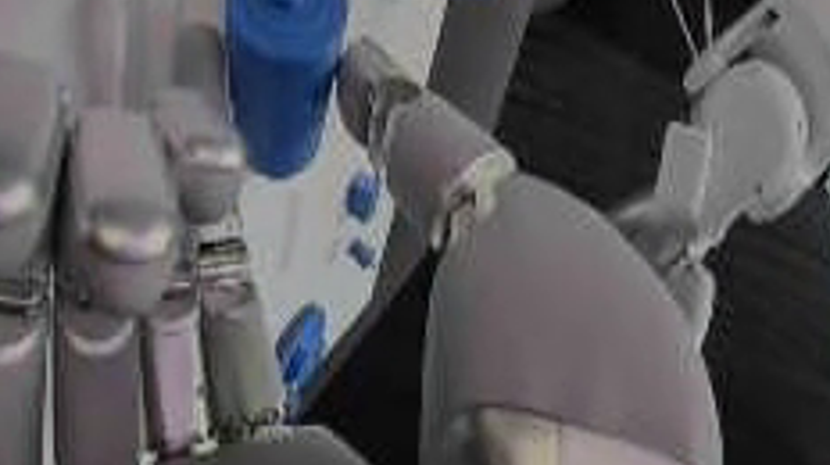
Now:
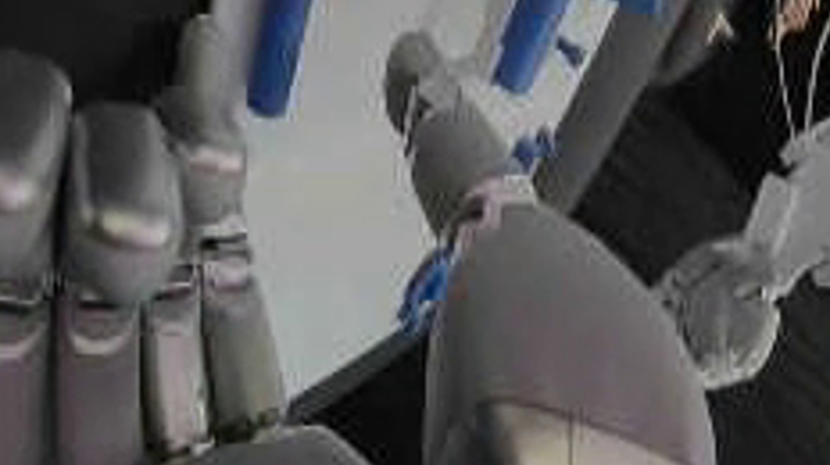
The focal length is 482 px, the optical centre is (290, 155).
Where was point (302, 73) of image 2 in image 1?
out of view
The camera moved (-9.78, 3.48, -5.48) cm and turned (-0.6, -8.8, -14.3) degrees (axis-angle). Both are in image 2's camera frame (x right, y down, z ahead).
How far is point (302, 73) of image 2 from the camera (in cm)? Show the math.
Match in image 1: out of view, so can't triangulate
Estimated depth ≈ 17.4 cm
